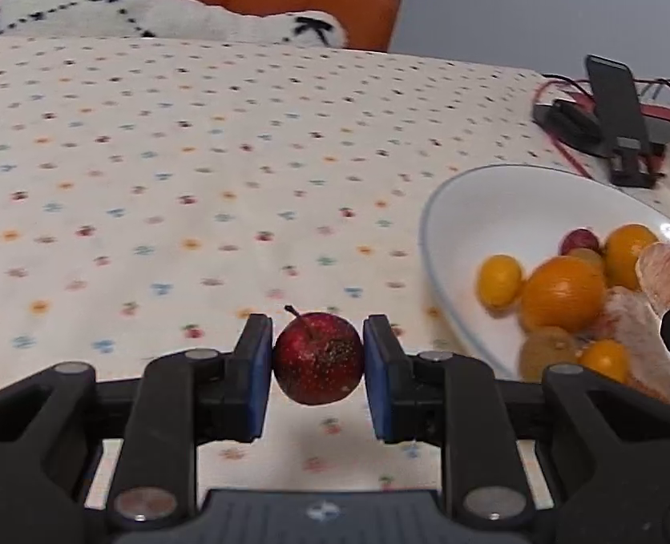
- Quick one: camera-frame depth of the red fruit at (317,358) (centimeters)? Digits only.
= 14.0
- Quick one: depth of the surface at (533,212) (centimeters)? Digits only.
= 33.1
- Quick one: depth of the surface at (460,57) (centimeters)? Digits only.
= 152.9
